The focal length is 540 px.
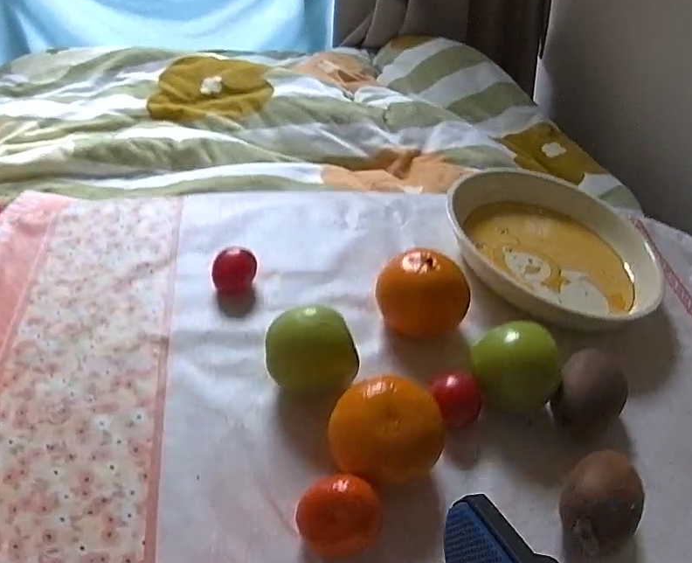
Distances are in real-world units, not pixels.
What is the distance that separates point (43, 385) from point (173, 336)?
89 millimetres

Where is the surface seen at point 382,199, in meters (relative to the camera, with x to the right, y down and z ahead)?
(0.034, -0.073, 0.483)

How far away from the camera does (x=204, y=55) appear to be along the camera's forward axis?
3.544ft

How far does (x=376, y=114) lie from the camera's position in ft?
3.207

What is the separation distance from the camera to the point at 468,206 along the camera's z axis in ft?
1.516

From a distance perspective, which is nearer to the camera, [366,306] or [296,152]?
[366,306]

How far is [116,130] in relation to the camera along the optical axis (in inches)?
36.69

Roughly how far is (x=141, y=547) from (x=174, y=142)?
77.3 centimetres

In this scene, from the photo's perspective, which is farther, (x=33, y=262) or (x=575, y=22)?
(x=575, y=22)

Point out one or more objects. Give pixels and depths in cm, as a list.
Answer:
- smooth round fruits [386,429]: 24.4 cm

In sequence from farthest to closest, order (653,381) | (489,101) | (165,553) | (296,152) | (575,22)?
(575,22)
(489,101)
(296,152)
(653,381)
(165,553)

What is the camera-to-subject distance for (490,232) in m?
0.453

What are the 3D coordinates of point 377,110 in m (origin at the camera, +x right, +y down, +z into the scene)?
(0.068, -0.320, 0.983)

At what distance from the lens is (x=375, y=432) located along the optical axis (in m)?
0.244

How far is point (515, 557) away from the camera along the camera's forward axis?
3.40 inches

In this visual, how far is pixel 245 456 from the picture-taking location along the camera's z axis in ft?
0.880

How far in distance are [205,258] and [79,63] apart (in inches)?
39.82

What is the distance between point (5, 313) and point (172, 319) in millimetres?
124
